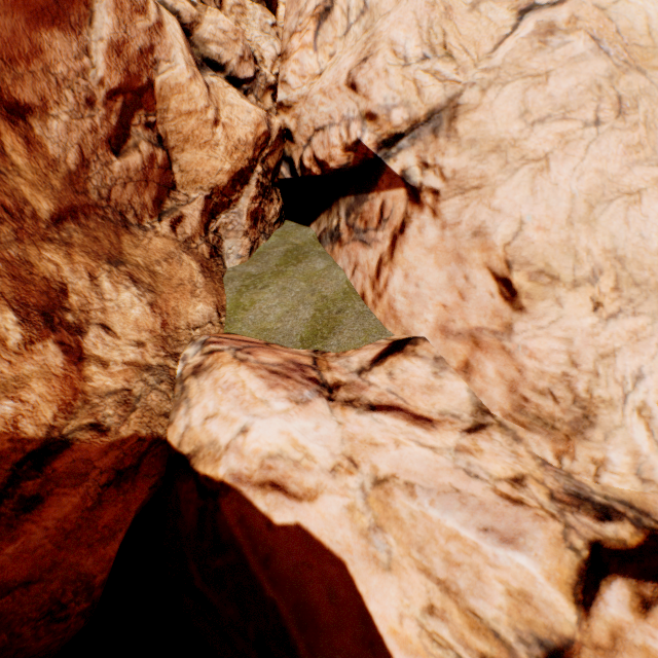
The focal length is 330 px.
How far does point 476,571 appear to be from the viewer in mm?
6281

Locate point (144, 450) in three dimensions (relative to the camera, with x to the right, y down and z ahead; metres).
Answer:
(-3.66, 2.41, 6.52)

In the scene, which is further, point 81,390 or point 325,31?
point 325,31

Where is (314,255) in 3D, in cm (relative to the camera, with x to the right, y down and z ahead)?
(-65, -319, 1427)

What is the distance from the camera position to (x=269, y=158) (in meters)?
12.5

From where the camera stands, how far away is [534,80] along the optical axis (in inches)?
333

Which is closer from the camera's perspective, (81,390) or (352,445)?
(81,390)

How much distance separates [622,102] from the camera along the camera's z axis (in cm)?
826

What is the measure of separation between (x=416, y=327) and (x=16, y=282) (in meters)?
8.89

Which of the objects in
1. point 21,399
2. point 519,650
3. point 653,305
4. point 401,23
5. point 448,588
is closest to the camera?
point 21,399

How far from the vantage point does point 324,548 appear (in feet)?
19.8

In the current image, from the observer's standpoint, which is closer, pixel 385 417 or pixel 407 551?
pixel 407 551

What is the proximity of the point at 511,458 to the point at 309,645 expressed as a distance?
5.44 metres

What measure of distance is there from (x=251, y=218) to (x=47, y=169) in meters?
7.44

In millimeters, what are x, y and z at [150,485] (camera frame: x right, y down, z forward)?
(-3431, 3016, 6328)

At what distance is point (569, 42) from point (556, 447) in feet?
33.3

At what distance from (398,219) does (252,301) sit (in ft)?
18.9

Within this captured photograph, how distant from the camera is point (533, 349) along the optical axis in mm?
7555

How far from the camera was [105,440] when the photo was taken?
5.79 m

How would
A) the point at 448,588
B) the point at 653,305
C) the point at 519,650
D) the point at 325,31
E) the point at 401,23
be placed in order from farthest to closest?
the point at 325,31 > the point at 401,23 > the point at 653,305 > the point at 448,588 > the point at 519,650

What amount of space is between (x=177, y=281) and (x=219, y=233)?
149 inches

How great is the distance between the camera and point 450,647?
5.75 metres

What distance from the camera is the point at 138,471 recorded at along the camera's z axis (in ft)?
20.2
